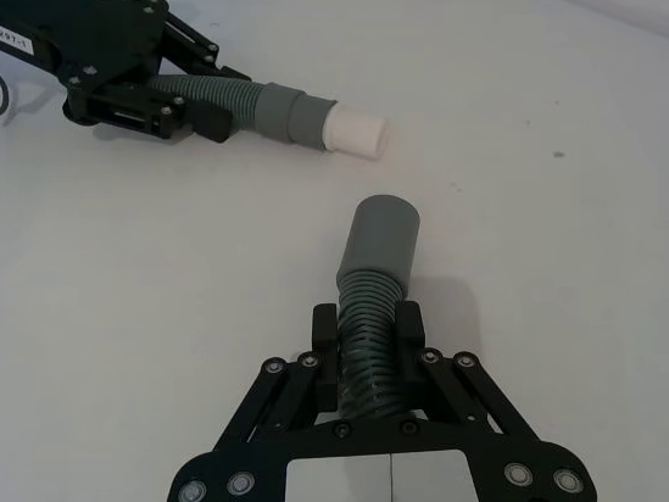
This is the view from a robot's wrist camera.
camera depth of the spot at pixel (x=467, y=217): 9 in.
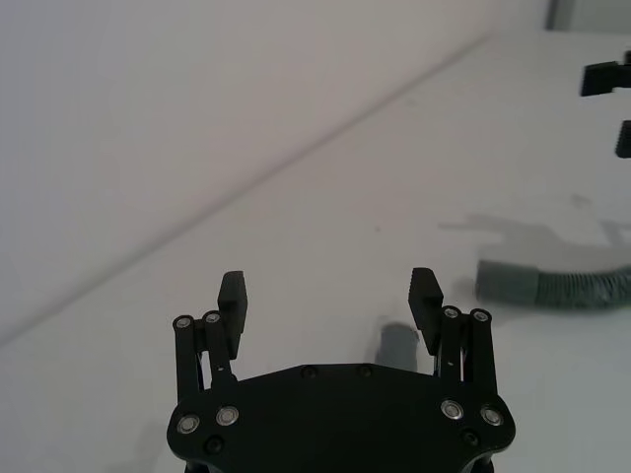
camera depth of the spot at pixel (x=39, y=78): 11 in.
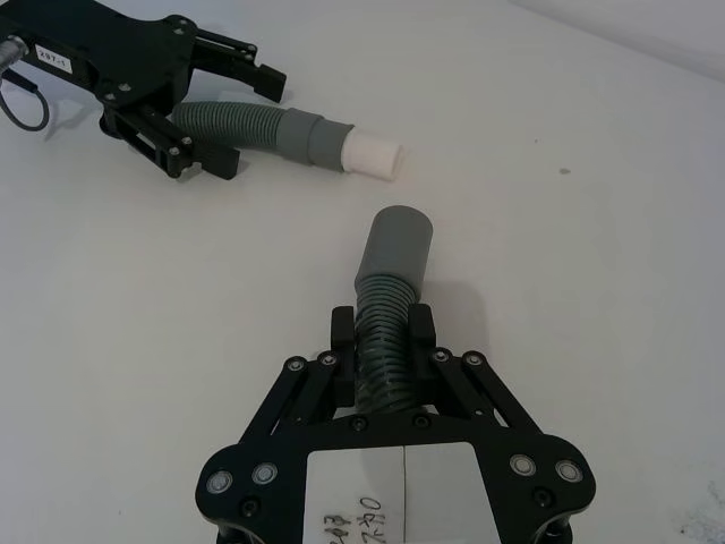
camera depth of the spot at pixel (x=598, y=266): 8 in.
